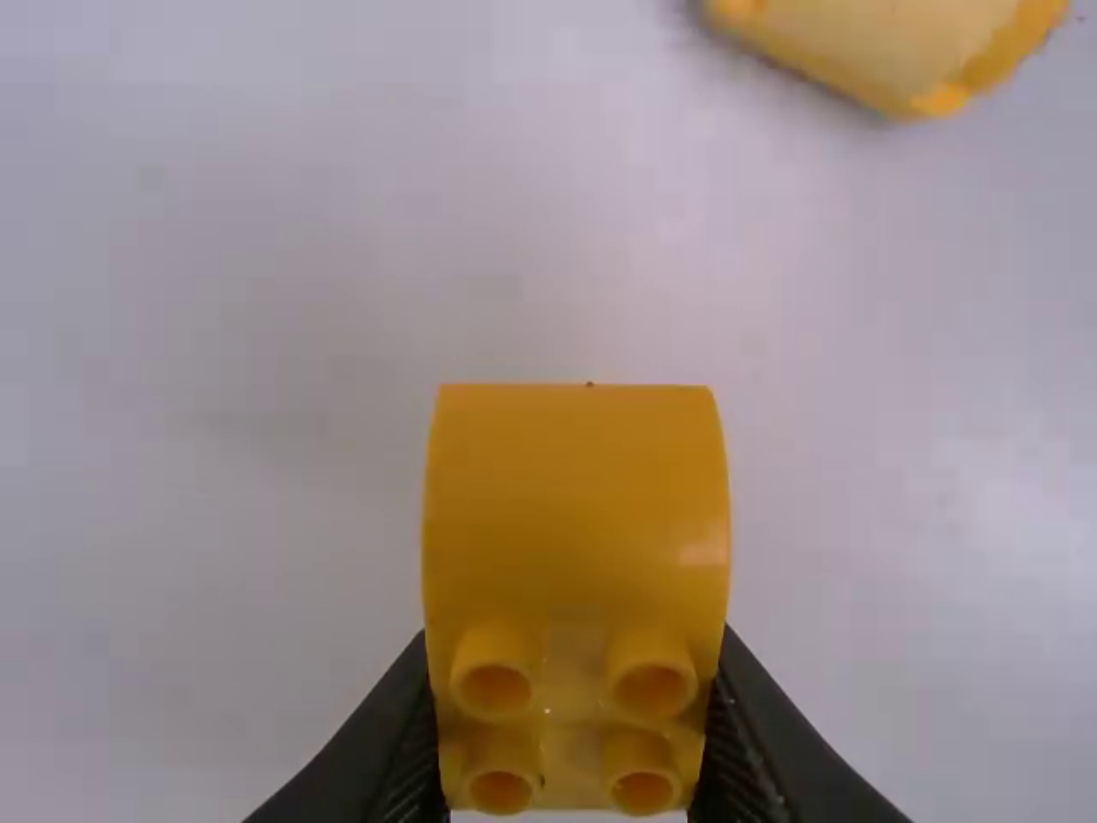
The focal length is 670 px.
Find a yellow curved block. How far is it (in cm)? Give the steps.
Pixel: (576, 506)
Opposite edges: (424, 600), (727, 600)
Span in the image = 727 - 424 = 303 px
Actual span ~ 3.2 cm
Depth = focal length * actual span / span in the image = 670 * 3.2 / 303 = 7.1 cm
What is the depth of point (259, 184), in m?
0.135
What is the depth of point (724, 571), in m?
0.070
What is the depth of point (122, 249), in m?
0.137
